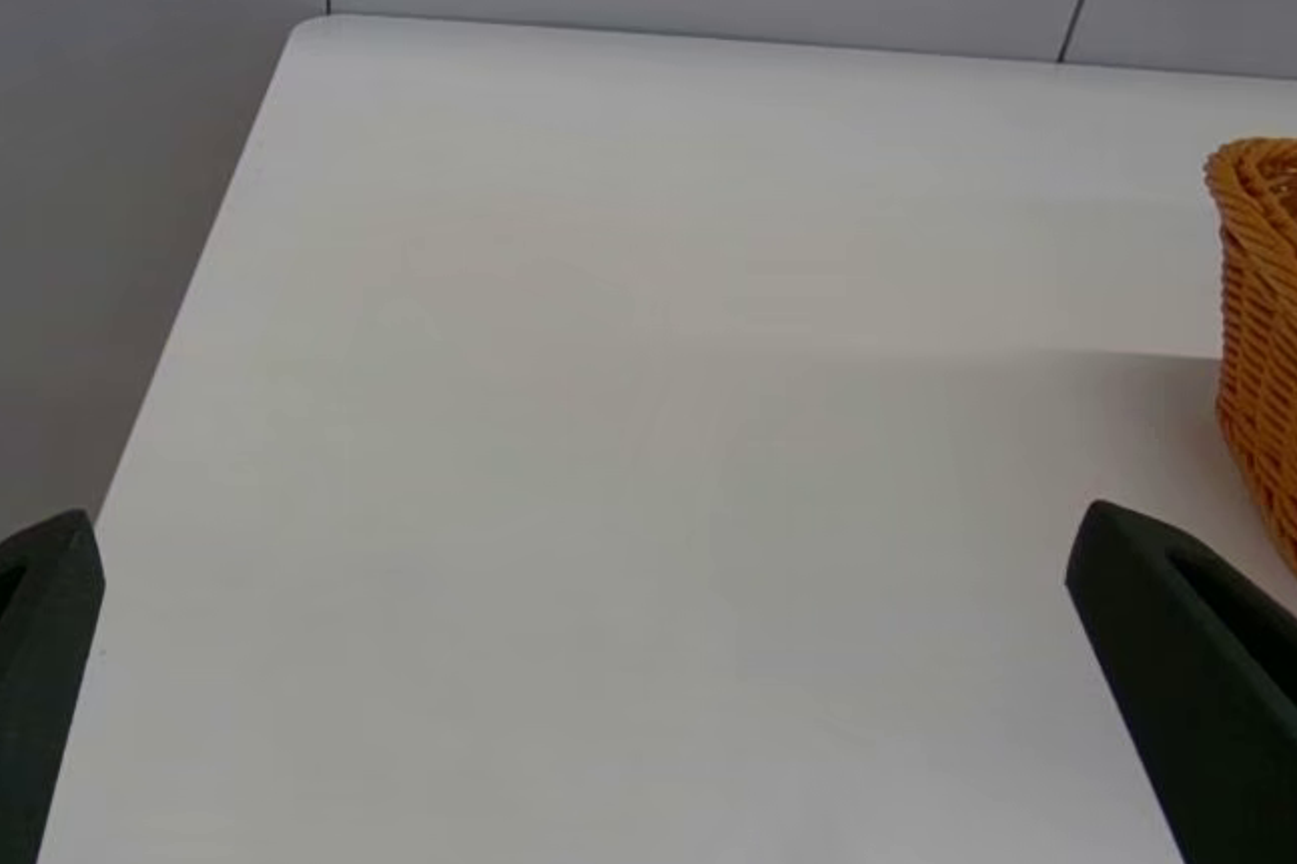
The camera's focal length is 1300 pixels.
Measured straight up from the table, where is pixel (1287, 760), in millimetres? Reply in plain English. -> Measured up from the table, pixel (1287, 760) is at 213 mm.
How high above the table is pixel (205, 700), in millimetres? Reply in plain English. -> Pixel (205, 700) is 0 mm above the table.
